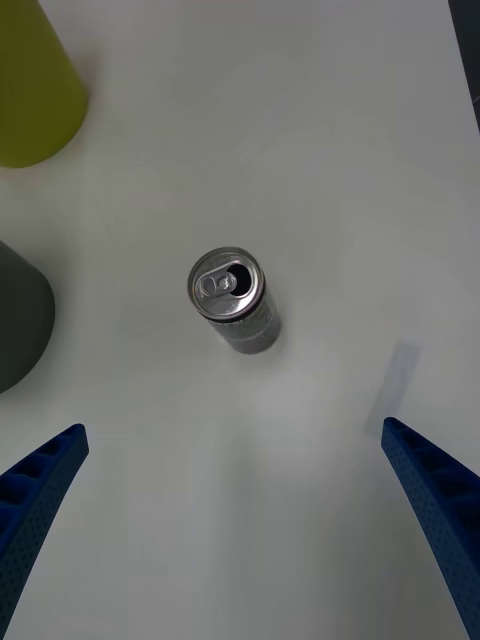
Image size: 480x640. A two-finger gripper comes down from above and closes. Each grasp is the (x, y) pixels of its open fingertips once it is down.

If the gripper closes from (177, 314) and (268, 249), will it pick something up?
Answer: Yes

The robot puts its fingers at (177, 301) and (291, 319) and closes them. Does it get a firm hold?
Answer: Yes

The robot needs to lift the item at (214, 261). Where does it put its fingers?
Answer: [[192, 324], [277, 270]]

